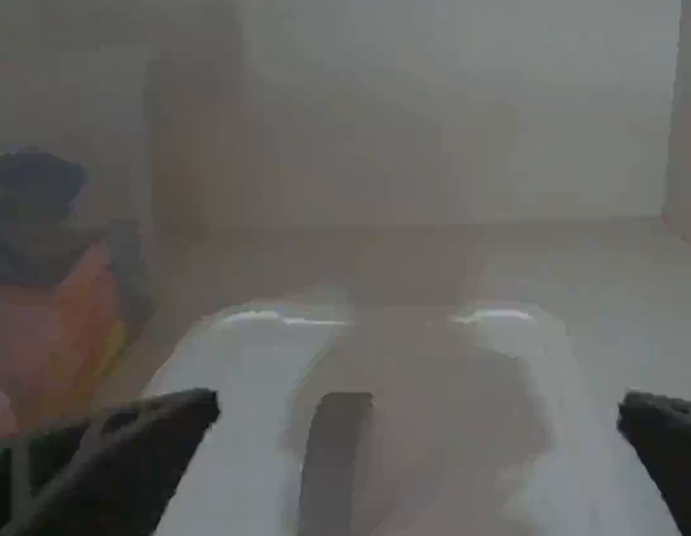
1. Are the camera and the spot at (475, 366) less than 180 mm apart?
no
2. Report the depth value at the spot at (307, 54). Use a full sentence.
The distance from the camera to the spot at (307, 54) comes out to 655 mm.
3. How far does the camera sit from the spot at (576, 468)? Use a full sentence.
The depth of the spot at (576, 468) is 332 mm.
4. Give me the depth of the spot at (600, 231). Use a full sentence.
The distance from the camera to the spot at (600, 231) comes out to 666 mm.
